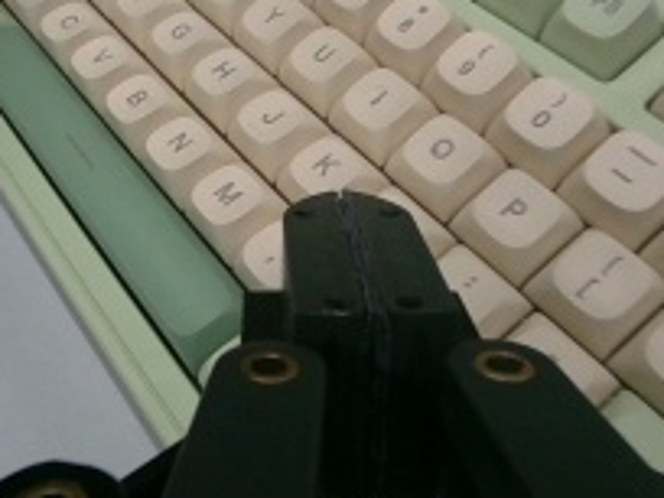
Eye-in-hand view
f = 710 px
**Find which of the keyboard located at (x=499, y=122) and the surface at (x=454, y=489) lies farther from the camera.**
keyboard located at (x=499, y=122)

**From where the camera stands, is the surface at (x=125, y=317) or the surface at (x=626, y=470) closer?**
surface at (x=626, y=470)

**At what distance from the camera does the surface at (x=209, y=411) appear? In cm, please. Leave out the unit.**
6.2

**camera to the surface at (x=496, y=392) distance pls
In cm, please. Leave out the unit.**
6.4

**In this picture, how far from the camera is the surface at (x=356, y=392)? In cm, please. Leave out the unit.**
7.5

